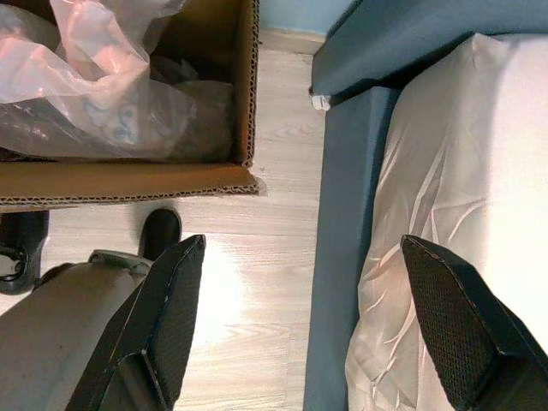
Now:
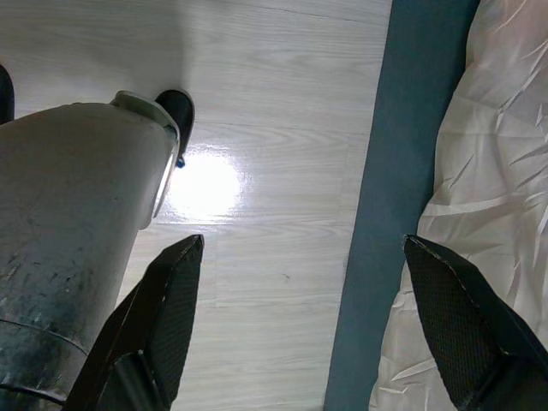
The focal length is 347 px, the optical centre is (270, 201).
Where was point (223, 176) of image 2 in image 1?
hidden
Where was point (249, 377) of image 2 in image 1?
out of view
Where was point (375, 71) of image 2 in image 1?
[305, 281]
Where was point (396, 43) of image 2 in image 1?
[317, 264]
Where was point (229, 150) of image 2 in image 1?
hidden
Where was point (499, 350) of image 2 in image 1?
on the gripper
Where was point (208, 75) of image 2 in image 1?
hidden
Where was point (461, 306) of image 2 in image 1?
on the gripper
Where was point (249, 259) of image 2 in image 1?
out of view
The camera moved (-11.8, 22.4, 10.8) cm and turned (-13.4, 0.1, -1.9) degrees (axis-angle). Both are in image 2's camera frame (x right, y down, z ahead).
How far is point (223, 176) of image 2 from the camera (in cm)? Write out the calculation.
Same point in image 1: hidden, so can't triangulate
Depth by eye ≈ 62.2 cm
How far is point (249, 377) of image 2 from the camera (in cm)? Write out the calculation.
Same point in image 1: out of view, so can't triangulate
Depth by eye ≈ 82.3 cm
